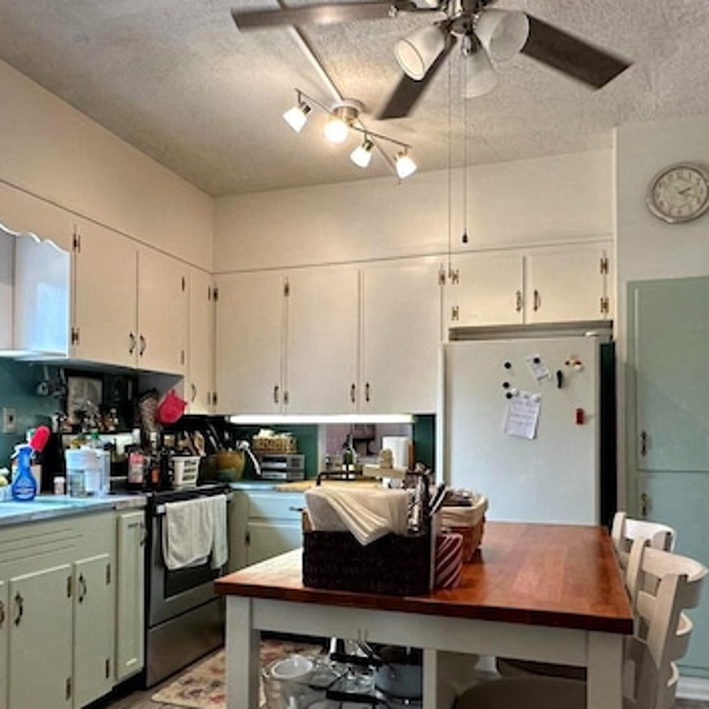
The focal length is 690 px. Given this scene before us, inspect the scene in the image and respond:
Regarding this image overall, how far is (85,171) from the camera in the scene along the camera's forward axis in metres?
3.43

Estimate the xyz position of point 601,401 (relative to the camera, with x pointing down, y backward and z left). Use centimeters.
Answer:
(27, -369, -131)

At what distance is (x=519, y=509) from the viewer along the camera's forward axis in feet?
11.2

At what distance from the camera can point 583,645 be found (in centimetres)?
122

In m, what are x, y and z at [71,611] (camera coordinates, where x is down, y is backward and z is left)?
(1.07, -2.71, 1.17)

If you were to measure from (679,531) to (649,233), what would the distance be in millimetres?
1515

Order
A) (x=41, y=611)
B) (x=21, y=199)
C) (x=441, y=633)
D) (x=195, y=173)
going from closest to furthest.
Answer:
(x=441, y=633)
(x=41, y=611)
(x=21, y=199)
(x=195, y=173)

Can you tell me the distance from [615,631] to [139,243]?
3325 millimetres

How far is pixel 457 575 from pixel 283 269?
3237 mm

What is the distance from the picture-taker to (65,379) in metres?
3.69

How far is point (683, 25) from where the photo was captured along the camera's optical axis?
2.76 m

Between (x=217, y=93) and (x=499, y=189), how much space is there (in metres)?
1.72

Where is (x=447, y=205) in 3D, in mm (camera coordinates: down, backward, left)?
(-862, -4212, -544)

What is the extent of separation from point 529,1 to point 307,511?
6.94 feet

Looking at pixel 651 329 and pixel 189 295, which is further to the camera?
pixel 189 295

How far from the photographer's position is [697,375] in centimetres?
347

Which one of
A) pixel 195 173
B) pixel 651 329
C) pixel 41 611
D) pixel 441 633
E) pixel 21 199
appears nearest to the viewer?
pixel 441 633

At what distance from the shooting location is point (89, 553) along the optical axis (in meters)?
2.84

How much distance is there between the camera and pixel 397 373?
4.17 meters

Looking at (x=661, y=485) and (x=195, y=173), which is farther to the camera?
(x=195, y=173)

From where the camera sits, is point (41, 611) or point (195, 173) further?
point (195, 173)

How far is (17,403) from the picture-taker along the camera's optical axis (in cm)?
338

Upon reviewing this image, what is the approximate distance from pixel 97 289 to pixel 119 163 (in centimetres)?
73
